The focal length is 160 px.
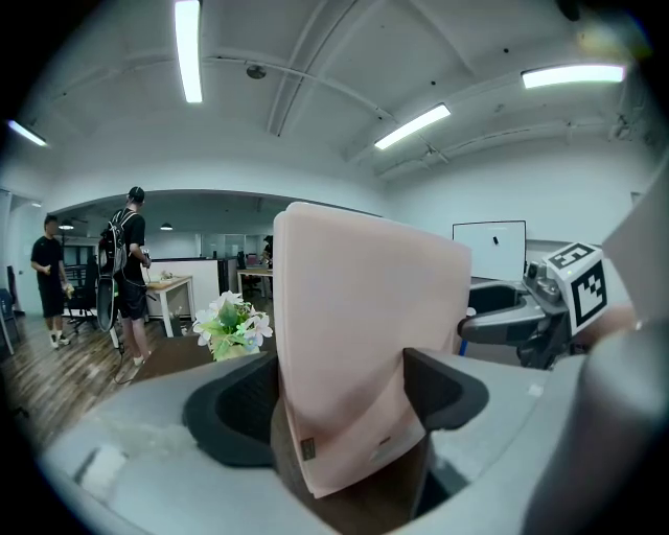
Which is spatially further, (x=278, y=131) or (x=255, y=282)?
(x=255, y=282)

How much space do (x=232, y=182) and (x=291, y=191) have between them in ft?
3.213

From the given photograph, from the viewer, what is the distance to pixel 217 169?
1.836 m

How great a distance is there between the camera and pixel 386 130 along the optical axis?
6.549 feet

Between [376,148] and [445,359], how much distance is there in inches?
140.06

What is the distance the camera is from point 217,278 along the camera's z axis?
206.5 cm

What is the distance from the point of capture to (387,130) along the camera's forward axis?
6.501 feet

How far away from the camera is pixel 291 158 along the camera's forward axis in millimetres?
2391

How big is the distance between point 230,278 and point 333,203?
234.8 centimetres

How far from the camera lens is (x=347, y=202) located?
3103 millimetres

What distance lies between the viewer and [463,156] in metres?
1.950

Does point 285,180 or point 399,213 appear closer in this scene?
point 285,180

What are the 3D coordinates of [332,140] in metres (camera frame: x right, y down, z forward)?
(-0.134, -2.557, 2.524)

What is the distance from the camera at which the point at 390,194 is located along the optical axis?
3441 millimetres

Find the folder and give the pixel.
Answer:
(366, 346)

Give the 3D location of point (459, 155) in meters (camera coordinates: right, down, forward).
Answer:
(2.114, -2.083, 2.000)

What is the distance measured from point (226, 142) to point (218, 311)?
3.065 meters
